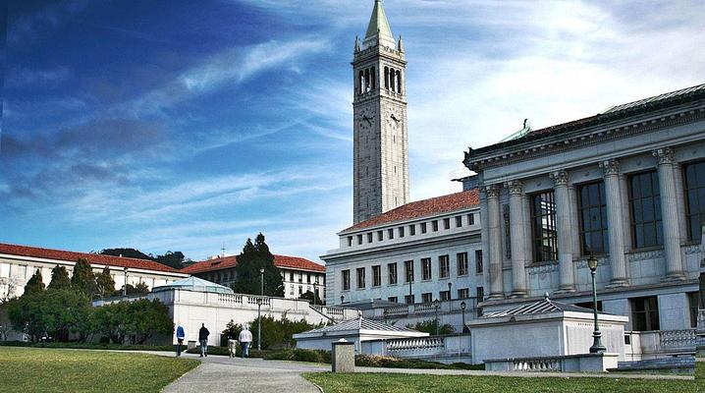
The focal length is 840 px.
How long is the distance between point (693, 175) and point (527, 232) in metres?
13.1

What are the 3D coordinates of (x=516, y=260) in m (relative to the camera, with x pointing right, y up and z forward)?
(12.35, -4.83, 63.31)

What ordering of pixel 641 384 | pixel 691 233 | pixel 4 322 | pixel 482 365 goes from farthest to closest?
pixel 4 322 → pixel 691 233 → pixel 482 365 → pixel 641 384

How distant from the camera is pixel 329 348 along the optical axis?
48.8m

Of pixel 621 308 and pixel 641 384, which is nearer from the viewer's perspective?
pixel 641 384

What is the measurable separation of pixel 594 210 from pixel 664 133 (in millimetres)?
7819

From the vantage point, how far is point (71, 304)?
66438 millimetres

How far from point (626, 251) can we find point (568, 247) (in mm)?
4322

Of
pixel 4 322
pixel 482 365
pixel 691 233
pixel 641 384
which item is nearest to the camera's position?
pixel 641 384

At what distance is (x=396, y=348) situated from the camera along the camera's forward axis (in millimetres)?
45656

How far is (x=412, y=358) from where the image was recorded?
4466 cm

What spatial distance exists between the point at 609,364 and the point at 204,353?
21785mm

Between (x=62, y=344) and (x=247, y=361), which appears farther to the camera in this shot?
(x=62, y=344)

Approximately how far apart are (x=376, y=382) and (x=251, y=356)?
80.8 feet

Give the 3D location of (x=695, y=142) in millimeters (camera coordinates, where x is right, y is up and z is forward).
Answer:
(22281, 3474, 54750)

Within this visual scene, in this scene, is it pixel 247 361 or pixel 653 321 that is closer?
pixel 247 361

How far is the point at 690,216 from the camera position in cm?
5472

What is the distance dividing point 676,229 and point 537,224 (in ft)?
38.8

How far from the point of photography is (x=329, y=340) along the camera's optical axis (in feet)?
164

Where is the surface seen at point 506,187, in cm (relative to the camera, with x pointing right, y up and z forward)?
(1194, 72, 6550)

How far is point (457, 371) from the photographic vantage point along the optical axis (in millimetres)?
30047

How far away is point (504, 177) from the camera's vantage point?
65.4 m

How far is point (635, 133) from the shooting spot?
57469 millimetres
